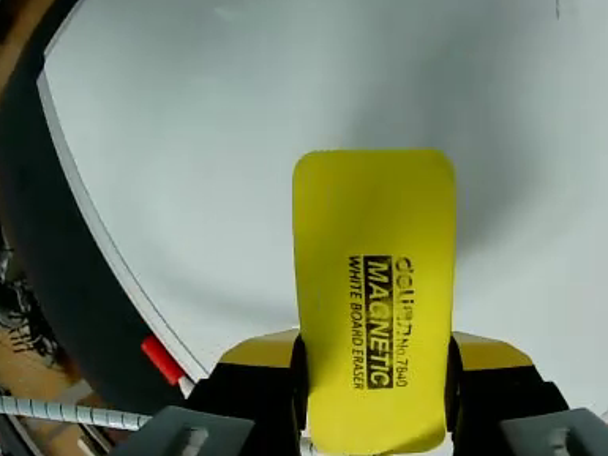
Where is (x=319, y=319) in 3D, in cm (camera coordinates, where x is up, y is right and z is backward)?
(-2.6, 0.4, -9.3)

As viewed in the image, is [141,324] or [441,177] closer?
[441,177]

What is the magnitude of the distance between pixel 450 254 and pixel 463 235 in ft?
0.284

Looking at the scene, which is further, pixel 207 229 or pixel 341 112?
pixel 207 229

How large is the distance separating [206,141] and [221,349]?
0.132 meters

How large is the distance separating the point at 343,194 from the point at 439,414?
0.246ft

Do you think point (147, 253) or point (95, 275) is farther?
point (95, 275)

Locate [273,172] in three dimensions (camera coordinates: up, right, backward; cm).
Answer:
(3.0, -1.7, -18.2)

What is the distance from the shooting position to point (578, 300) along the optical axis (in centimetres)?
14.6

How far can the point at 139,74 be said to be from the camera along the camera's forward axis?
7.92 inches

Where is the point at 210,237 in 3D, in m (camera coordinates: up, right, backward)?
(-0.007, -0.057, -0.198)

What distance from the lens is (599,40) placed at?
11.9cm

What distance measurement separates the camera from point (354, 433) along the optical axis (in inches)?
3.69

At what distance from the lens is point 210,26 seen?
0.183m

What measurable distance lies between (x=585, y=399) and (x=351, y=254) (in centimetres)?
22.4

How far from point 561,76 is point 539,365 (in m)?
0.179

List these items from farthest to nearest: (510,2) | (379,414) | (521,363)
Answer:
1. (510,2)
2. (379,414)
3. (521,363)

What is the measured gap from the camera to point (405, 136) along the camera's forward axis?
16.2cm

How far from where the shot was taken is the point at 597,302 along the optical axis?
142 mm

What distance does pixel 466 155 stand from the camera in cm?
15.5

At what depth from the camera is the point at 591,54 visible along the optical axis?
123mm

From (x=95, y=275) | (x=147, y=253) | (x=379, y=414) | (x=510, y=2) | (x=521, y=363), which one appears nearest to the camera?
(x=521, y=363)

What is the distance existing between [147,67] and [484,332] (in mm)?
277
